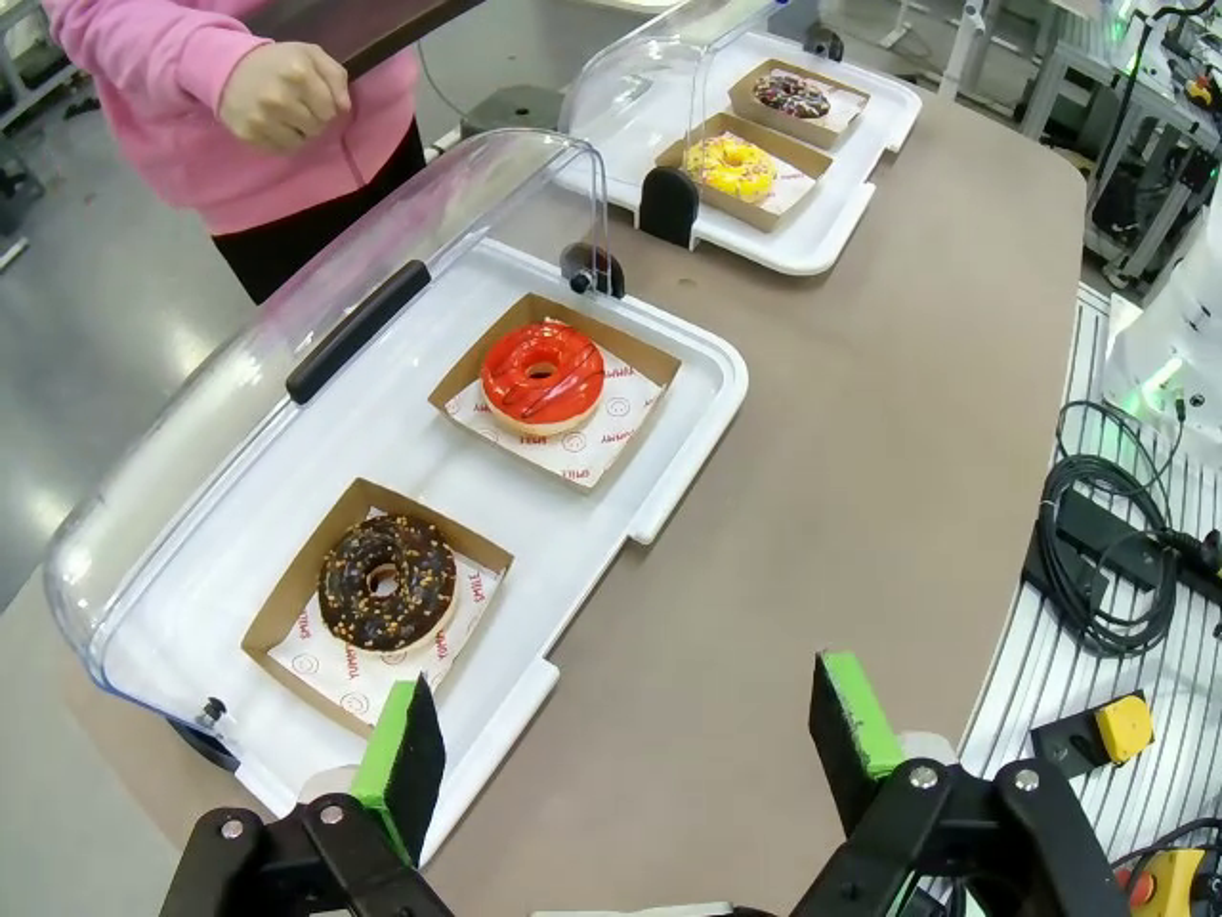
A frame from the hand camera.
How wide is the red-glazed donut at 541,373 where the fingers would close on it in cm? Round it. Format: JSON Answer: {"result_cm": 9}
Checking: how far is the red-glazed donut at 541,373 from my camera right now in cm? Round it. Format: JSON Answer: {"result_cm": 51}
Need depth of the chocolate nut donut at 388,574 from the camera. Use cm. Round it. Format: JSON Answer: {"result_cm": 43}
